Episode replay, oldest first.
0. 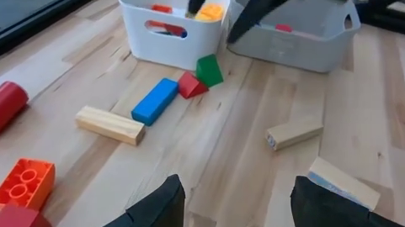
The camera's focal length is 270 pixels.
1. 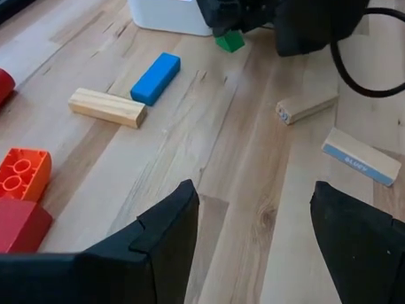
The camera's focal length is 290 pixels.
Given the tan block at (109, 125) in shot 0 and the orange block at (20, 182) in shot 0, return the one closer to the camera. The orange block
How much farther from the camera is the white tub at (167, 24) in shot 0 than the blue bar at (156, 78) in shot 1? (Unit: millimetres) 49 mm
